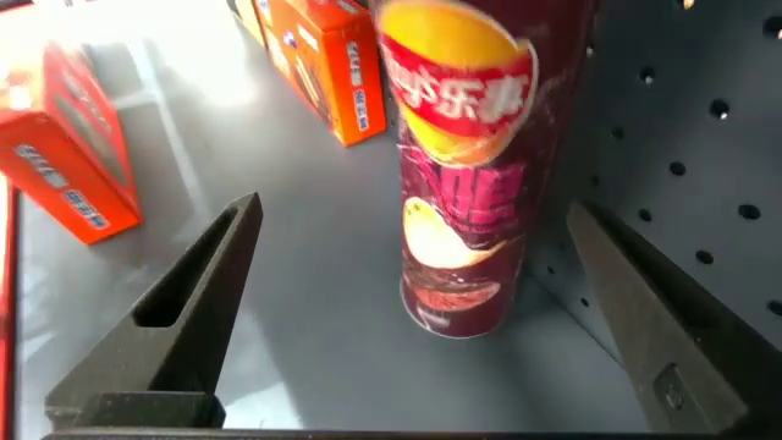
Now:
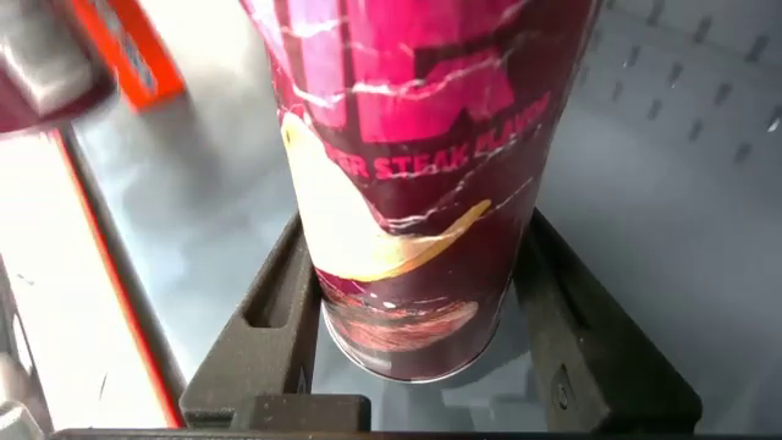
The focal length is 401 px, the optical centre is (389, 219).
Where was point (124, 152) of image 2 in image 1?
[60, 295]
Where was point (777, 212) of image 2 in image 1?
out of view
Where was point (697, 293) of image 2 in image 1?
out of view
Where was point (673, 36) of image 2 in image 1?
hidden
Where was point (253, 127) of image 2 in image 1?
hidden
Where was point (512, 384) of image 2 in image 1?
out of view
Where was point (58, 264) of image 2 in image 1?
out of view
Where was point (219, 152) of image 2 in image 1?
hidden
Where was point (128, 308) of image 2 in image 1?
out of view
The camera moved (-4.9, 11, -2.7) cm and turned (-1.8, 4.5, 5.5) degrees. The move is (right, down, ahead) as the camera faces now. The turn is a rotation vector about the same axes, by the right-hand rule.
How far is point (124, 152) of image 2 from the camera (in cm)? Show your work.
Match in image 1: (60, 295)
Lens distortion: small
Without the rotation = (60, 295) rotated by (1.8, -4.5, -5.5) degrees = (15, 322)
Parallax in y = 322 − 152 = 170 px
Pixels from centre = 322 − 219 = 103 px
Depth = (focal length × move down − pixels from centre × move ahead) ÷ parallax = (401 × 11 − 103 × (-2.7)) ÷ 170 = (4411 − (-278.1)) ÷ 170 = 4689.1 ÷ 170 = 27.6 cm
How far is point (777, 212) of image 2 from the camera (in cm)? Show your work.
Match in image 1: out of view, so can't triangulate
Depth by eye ≈ 20.6 cm
